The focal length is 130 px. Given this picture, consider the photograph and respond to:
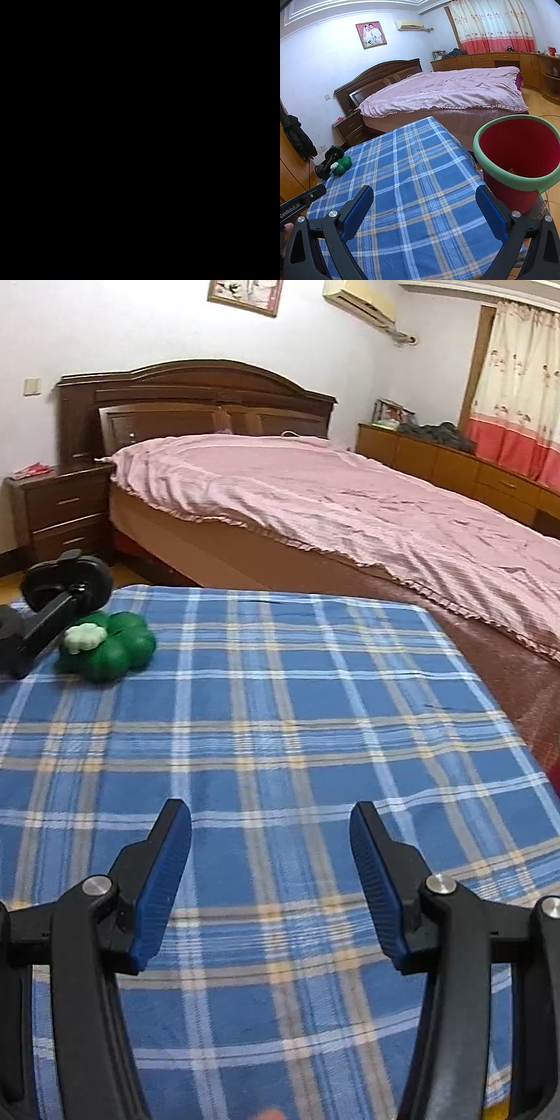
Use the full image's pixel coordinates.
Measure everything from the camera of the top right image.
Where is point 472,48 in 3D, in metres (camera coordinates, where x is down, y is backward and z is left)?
(-2.214, -2.405, -1.202)

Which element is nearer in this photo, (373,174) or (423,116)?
(373,174)

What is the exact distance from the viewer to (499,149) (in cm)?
36.7

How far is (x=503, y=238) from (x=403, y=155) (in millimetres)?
351

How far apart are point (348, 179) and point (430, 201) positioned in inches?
11.68

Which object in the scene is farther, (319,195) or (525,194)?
(525,194)

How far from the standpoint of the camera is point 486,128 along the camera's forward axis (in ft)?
1.091

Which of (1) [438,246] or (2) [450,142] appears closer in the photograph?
(1) [438,246]

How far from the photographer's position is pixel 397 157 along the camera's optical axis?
0.390m

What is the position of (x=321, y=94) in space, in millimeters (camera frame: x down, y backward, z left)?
(-741, -1573, 1552)

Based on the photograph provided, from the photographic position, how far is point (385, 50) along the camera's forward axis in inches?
87.73

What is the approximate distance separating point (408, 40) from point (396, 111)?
8.397 feet

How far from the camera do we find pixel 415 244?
16.5cm

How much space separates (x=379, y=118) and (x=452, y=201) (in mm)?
1403

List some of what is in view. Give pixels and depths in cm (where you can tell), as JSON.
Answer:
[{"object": "black clamp-like holder", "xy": [328, 159]}, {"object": "pink cover", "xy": [444, 92], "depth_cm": 99.6}, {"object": "blue plaid cloth", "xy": [419, 161], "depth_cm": 34.0}]

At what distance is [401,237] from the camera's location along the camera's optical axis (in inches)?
7.14

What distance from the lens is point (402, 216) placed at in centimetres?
21.9

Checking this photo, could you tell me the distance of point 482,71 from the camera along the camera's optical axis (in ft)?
4.780
